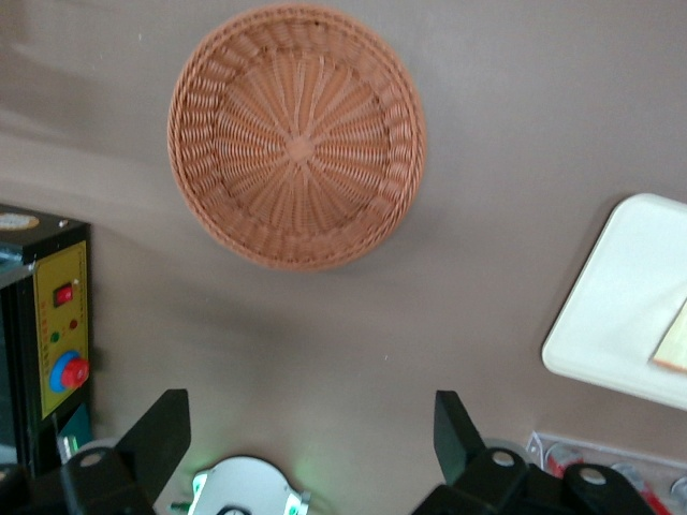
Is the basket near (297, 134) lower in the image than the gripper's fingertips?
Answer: no
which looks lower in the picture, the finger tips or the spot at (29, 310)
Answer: the finger tips
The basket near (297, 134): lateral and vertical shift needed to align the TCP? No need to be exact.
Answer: 0.04 meters to the left, then 0.15 meters up
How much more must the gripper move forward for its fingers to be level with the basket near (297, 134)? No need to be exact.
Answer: 0.37 meters
